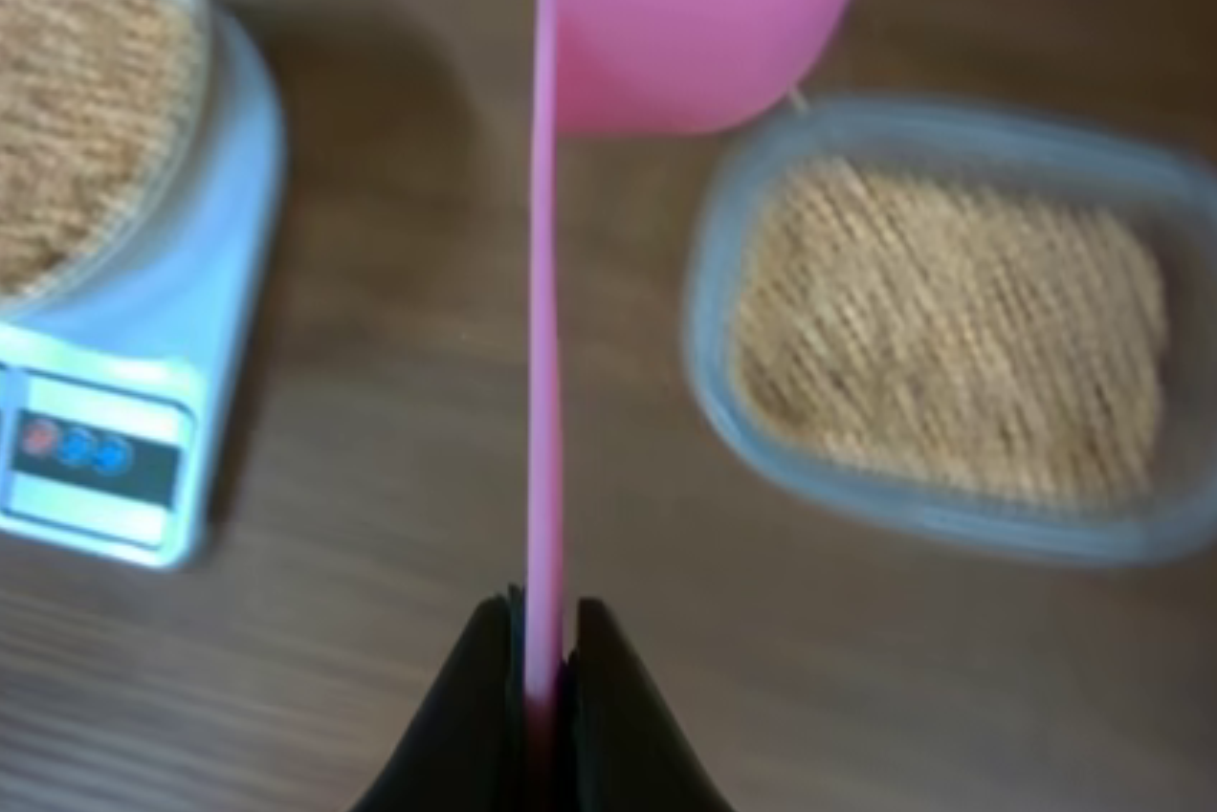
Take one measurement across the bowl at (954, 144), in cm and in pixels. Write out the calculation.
Physical size ≈ 12.6 cm
Edges: (944, 538), (1028, 116)
Size in the image = √((1028 − 944)² + (538 − 116)²) = 430 px
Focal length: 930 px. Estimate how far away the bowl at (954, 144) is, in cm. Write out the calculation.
Depth = focal length × physical size ÷ size in the image = 930 × 12.6 ÷ 430 = 27.3 cm
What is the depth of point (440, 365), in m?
0.352
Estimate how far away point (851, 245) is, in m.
0.310
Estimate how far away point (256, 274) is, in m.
0.350
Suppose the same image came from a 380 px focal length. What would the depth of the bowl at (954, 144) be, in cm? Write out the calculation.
Depth = focal length × physical size ÷ size in the image = 380 × 12.6 ÷ 430 = 11.1 cm
